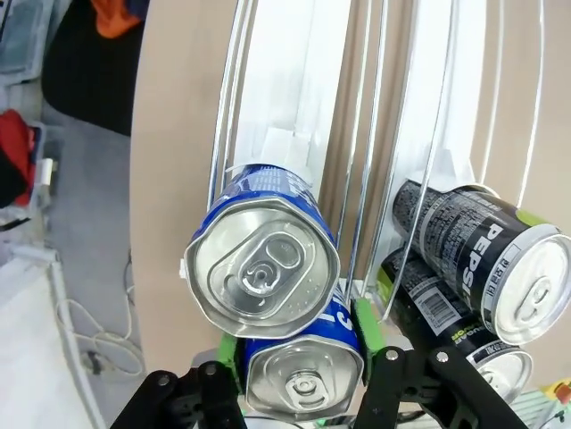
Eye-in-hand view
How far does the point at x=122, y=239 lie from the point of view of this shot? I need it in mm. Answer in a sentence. Seen from the camera, the point at x=122, y=239 lies at a depth of 1204 mm.
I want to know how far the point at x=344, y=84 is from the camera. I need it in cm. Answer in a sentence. Along the camera's viewing axis, the point at x=344, y=84 is 21.5 cm out.
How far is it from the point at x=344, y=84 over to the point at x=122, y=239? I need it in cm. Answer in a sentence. As the crow flies, the point at x=344, y=84 to the point at x=122, y=239 is 124.0 cm.
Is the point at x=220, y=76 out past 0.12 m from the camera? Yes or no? yes
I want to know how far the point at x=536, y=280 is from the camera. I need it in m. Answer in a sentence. Relative to the camera, the point at x=536, y=280 sits at a depth of 0.108 m.
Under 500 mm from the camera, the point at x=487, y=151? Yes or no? yes
